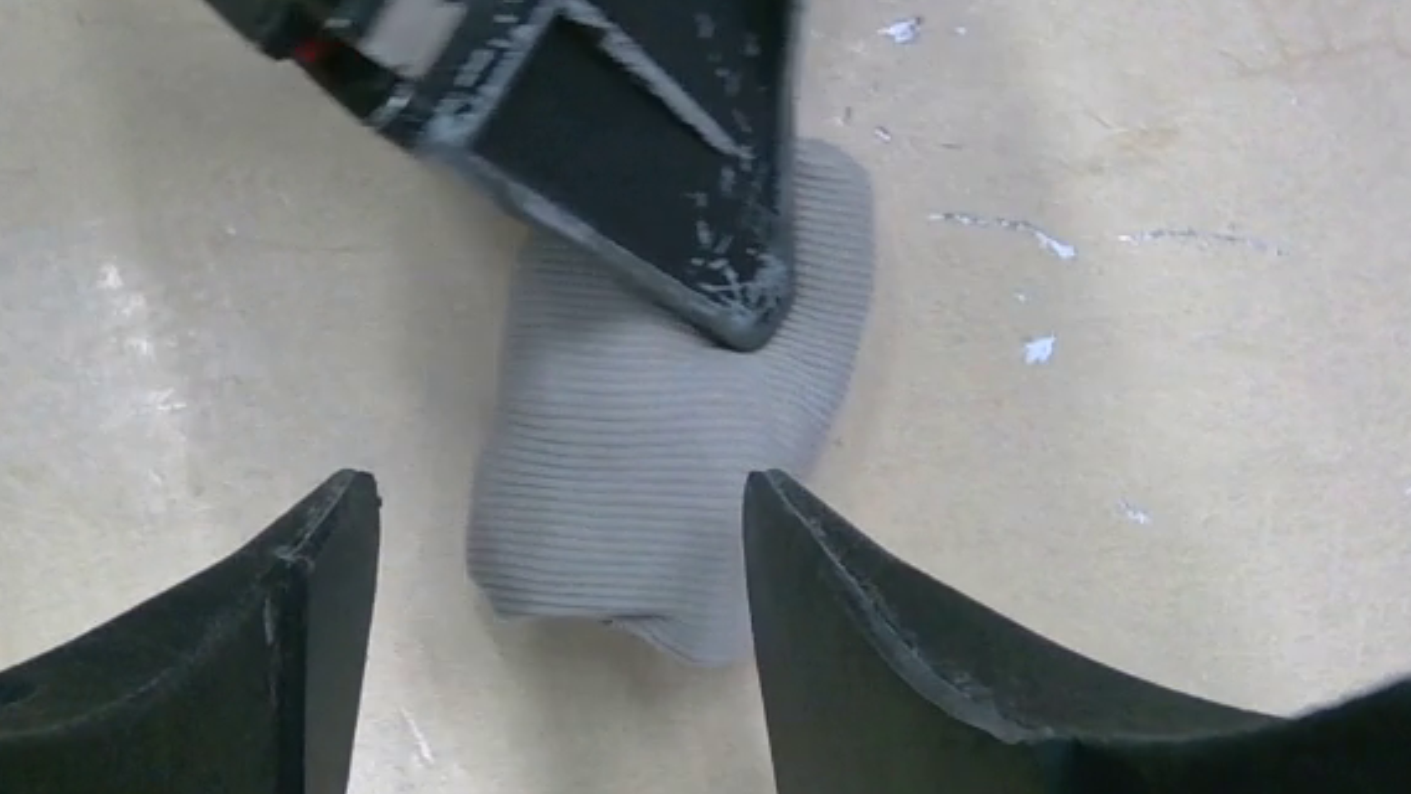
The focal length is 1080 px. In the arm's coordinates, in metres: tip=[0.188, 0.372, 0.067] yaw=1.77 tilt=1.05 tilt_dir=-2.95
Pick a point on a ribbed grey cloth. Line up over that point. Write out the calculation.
Ribbed grey cloth: pixel (643, 415)
Going straight down, the gripper lands at: (560, 500)
Error right in the picture ≈ 0.013 m
Error up in the picture ≈ 0.013 m
Picture right, in the arm's axes = (cos(yaw), sin(yaw)) = (cos(1.77), sin(1.77)) = (-0.198, 0.980)
Picture up, in the arm's axes = (-sin(yaw), cos(yaw)) = (-0.980, -0.198)
Move = error right · picture right + error up · picture up = 0.013 · (-0.198, 0.980) + 0.013 · (-0.980, -0.198) = (-0.015, 0.010) m
New position = tip + move = (0.188, 0.372) + (-0.015, 0.010) = (0.173, 0.382) m
Distance to move = √((-0.015)² + 0.010²) = 0.018 m
Already lined up (within 0.02 m)? 0.018 < 0.02, so yes
